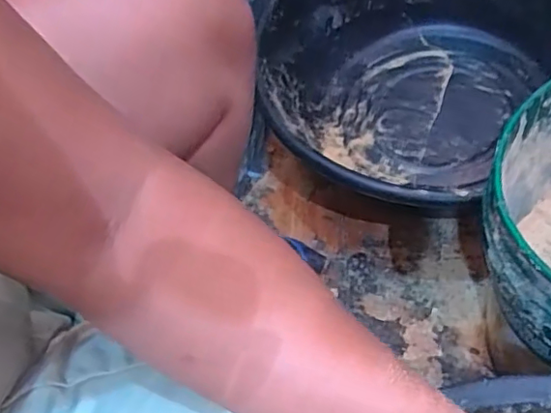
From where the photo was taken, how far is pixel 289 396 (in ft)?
0.88

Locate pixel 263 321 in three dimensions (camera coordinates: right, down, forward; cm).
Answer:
(-0.5, 5.6, 26.6)

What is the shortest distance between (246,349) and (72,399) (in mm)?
124

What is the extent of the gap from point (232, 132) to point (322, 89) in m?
0.51

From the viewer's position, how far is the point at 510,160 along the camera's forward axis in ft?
1.69

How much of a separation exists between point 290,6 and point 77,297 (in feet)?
2.55

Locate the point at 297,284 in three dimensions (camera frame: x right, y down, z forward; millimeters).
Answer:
(12, 40, 276)

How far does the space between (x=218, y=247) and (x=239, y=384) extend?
2.73 inches

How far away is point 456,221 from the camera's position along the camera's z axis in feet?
2.66

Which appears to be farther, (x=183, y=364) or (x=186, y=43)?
(x=186, y=43)

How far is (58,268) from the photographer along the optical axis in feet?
0.89

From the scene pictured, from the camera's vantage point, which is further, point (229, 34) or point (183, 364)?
point (229, 34)

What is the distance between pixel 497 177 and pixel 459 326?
0.33 m

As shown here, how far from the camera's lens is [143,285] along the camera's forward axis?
270 mm

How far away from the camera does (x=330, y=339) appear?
0.27m

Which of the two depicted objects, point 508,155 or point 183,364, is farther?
point 508,155

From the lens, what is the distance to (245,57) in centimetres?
48.3

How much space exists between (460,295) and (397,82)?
419mm

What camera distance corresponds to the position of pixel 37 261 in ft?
0.87

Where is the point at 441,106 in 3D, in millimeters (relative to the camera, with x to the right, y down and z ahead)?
(282, -164, 940)

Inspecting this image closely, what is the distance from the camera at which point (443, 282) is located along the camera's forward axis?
0.76 metres
